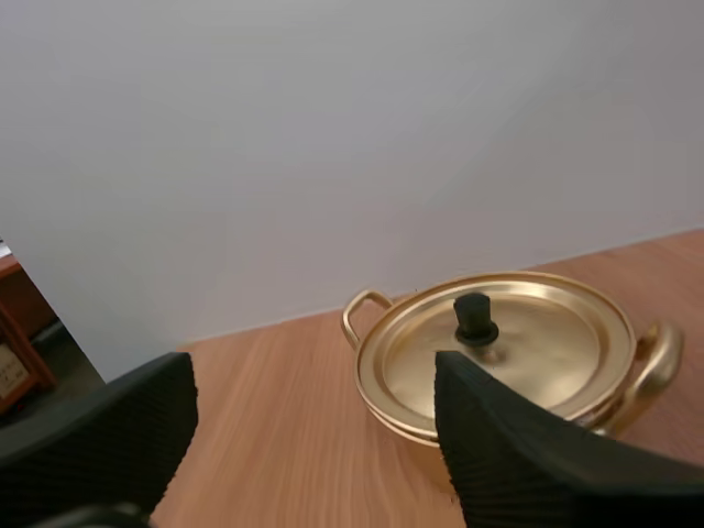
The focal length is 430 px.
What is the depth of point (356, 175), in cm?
45.4
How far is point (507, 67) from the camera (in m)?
0.404
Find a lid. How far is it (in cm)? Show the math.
Position in the image: (548, 336)
Opposite edges: (358, 369), (631, 332)
Span in the image = sqrt((631 - 358)**2 + (369 - 332)**2) = 275 px
Real span ~ 16.3 cm
Distance from the camera = focal length * real span / span in the image = 430 * 16.3 / 275 = 25.5 cm
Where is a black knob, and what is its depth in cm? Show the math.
Position in the image: (477, 330)
Opposite edges: (467, 294), (480, 345)
Span in the image = sqrt((480 - 467)**2 + (345 - 294)**2) = 53 px
Real span ~ 3.2 cm
Distance from the camera = focal length * real span / span in the image = 430 * 3.2 / 53 = 26.0 cm
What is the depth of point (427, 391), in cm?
24.9
